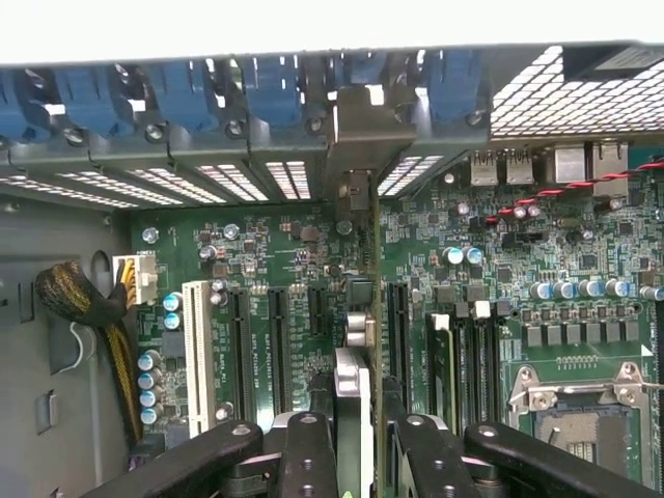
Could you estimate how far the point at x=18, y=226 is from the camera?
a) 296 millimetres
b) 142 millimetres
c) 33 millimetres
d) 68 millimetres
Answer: b)
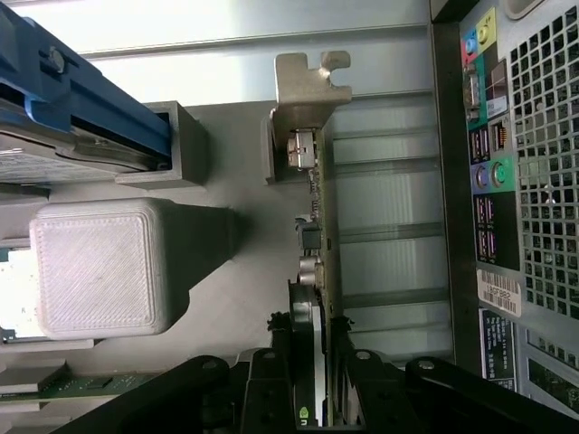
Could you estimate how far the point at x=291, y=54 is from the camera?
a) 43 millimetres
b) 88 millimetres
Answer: b)
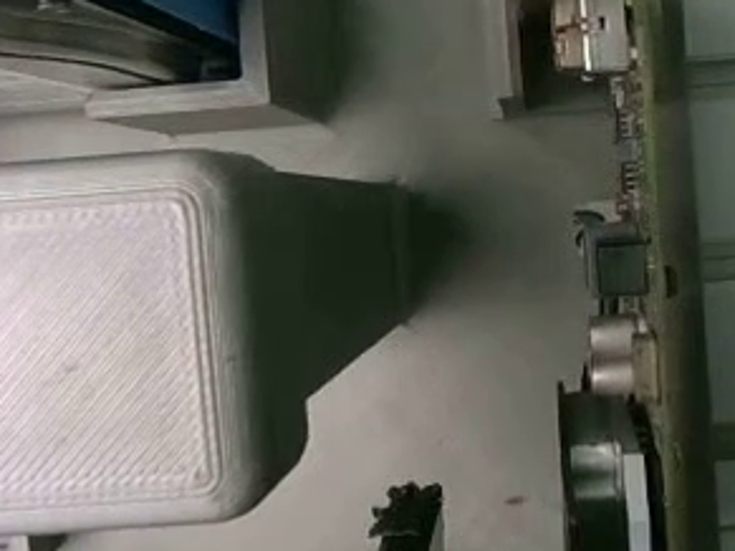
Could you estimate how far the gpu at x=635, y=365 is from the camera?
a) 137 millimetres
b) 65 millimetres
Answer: a)
